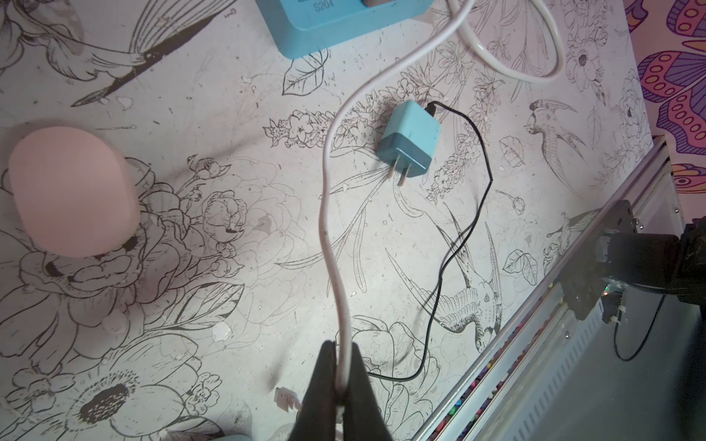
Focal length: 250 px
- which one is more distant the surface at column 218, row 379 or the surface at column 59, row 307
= surface at column 218, row 379
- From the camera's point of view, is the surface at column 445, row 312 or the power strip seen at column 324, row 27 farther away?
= surface at column 445, row 312
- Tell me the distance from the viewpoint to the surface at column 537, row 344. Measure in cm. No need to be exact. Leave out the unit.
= 30
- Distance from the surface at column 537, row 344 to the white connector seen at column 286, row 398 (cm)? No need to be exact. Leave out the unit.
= 31
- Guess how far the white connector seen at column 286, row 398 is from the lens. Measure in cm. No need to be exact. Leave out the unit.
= 18
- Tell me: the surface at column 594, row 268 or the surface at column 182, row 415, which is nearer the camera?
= surface at column 182, row 415
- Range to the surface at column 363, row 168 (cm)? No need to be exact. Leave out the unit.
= 21
